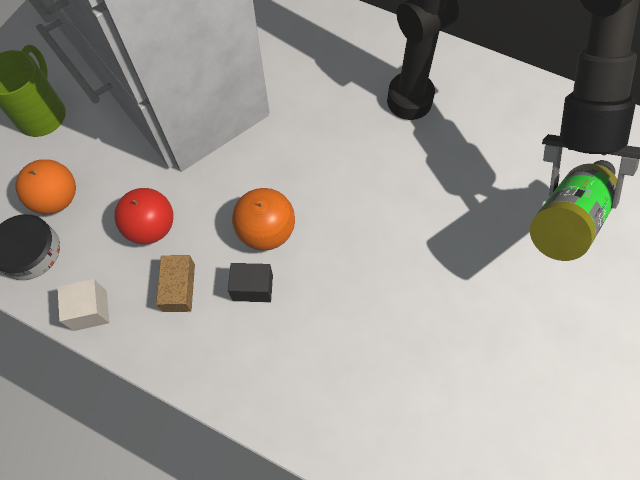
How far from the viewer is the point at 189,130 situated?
804 millimetres

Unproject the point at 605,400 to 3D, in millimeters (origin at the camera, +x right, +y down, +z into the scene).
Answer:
(349, 196, 729)

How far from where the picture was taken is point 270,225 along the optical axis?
0.752m

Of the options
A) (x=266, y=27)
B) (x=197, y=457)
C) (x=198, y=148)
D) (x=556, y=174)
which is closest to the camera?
(x=556, y=174)

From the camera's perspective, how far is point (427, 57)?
0.789 m

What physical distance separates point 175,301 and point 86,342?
0.131 metres

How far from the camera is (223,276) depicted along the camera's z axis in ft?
2.624

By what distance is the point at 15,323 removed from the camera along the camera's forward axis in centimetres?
152.5

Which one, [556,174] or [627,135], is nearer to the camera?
[627,135]

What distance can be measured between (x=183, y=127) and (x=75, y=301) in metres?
0.261

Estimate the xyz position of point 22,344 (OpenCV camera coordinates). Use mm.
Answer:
(-749, 263, 1503)

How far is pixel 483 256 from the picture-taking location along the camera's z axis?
0.807 m

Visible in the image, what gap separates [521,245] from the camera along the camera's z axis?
0.812 m

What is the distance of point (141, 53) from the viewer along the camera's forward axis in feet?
2.123

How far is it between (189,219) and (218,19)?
0.278m

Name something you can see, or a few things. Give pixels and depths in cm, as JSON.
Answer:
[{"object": "bottle", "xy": [575, 212], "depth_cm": 60.5}]

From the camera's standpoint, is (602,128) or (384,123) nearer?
(602,128)

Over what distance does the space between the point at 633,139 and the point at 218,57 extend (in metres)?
0.608
